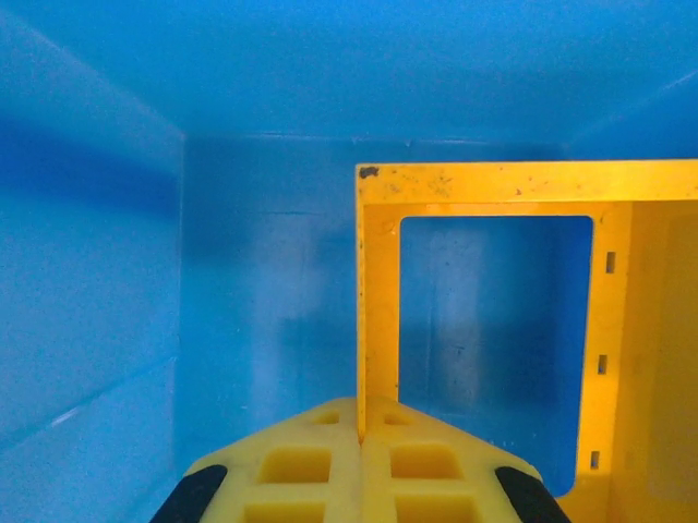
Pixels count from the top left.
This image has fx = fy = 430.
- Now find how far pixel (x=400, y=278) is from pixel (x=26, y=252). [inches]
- about 3.8 inches
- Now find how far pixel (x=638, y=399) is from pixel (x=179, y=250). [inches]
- about 5.2 inches
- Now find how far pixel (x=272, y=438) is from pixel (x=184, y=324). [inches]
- about 3.2 inches
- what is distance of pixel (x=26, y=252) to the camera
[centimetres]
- about 8.0 centimetres
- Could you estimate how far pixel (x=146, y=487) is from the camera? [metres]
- about 0.124 metres
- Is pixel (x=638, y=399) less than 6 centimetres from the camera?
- no
